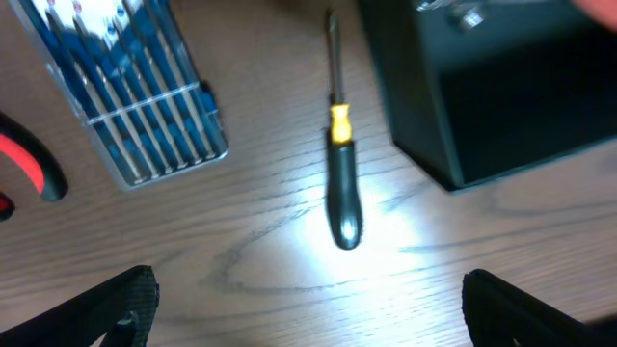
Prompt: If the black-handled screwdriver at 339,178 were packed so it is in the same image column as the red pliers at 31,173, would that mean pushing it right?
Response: no

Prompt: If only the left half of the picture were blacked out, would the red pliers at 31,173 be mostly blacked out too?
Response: yes

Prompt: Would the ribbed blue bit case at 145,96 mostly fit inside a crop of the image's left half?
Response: yes

